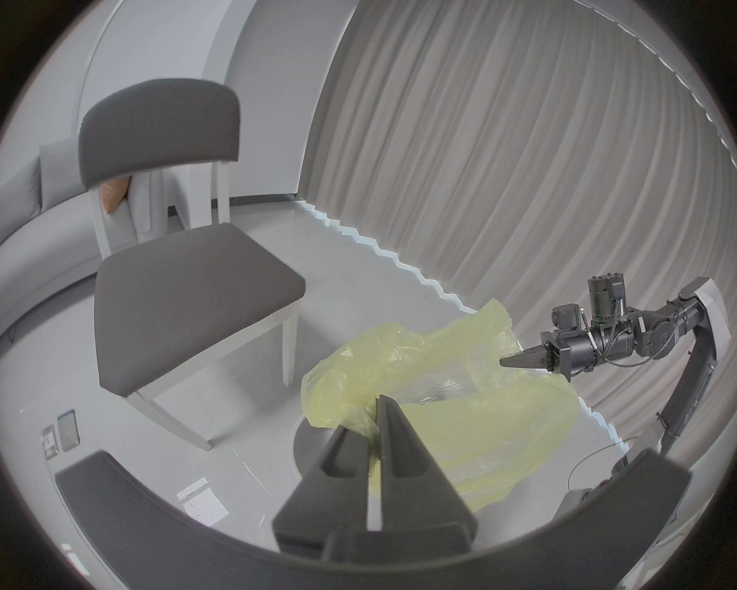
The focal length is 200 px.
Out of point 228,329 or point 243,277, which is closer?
point 228,329

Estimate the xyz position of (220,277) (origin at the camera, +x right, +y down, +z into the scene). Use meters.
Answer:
(-0.265, -0.034, 0.303)

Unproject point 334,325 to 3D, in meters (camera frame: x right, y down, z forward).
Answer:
(-0.156, 0.136, 0.894)

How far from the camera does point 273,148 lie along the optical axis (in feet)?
4.724

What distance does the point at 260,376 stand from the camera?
0.602 meters

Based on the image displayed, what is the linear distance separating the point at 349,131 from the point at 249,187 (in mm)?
1035

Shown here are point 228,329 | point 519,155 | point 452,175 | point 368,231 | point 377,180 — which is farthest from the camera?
point 368,231

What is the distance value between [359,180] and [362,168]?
101 mm

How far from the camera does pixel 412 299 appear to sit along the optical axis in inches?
50.03

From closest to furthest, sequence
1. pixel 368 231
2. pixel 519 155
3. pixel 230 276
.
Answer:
pixel 230 276, pixel 519 155, pixel 368 231

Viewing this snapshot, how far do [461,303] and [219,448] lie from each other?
1560mm

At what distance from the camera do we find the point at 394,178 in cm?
140.0

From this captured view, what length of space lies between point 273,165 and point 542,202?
2161 mm

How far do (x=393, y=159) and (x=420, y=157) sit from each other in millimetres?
223

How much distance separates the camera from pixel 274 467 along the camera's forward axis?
1.346ft

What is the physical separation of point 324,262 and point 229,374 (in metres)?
0.880

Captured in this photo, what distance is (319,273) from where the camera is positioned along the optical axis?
3.812 ft

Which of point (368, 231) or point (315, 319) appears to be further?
point (368, 231)

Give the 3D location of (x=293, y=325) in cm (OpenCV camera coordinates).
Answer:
(-17.6, 6.9, 44.1)

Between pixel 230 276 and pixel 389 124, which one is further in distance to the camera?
pixel 389 124

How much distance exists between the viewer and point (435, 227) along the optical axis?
4.491 ft

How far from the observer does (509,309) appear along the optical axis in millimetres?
1197

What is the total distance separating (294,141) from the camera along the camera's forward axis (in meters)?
1.548
